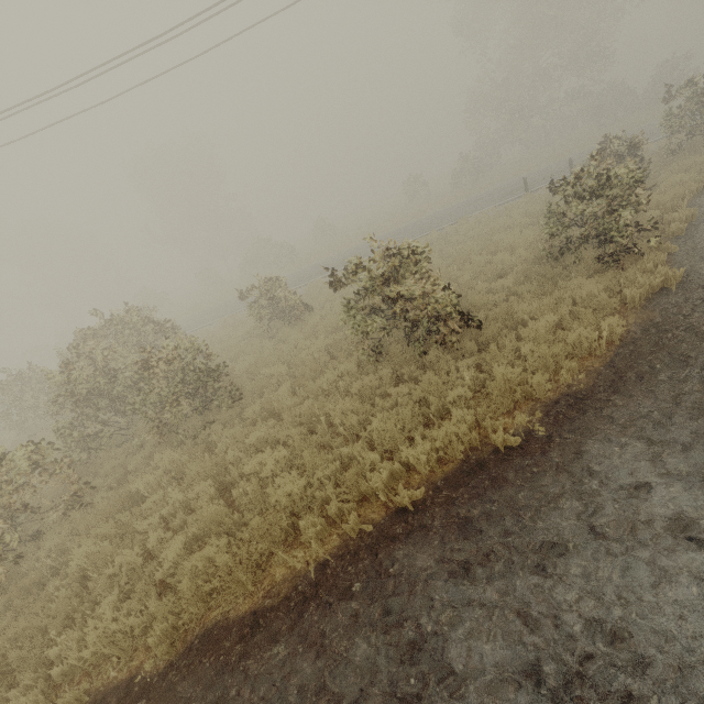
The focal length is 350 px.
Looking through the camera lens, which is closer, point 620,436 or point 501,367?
point 620,436

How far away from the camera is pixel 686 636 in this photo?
2.96 meters

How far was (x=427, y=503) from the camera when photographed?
497 centimetres

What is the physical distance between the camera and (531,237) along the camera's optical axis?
459 inches

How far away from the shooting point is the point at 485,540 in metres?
4.24

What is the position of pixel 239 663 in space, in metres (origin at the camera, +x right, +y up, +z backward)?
(-1.31, -3.61, -4.07)

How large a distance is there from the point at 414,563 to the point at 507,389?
3178 mm

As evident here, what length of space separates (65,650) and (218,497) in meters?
2.68

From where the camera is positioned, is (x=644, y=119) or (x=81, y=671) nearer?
(x=81, y=671)

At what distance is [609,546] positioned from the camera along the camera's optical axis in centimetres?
371

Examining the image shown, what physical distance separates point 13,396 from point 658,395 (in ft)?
68.8

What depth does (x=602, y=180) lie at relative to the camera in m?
7.80

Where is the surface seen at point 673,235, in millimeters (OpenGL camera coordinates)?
(8334, 3006, -9117)

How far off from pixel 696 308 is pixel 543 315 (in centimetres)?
244

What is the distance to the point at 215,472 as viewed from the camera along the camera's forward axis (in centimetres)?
695

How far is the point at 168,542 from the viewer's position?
5.79m

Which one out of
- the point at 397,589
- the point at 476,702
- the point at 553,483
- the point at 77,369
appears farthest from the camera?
the point at 77,369

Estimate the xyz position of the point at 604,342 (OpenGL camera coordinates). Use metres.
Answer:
(4.42, 0.16, -6.17)

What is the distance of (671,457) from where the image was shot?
4.27 metres

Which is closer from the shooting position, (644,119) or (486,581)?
(486,581)

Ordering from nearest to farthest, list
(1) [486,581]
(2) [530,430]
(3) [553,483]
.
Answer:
1. (1) [486,581]
2. (3) [553,483]
3. (2) [530,430]
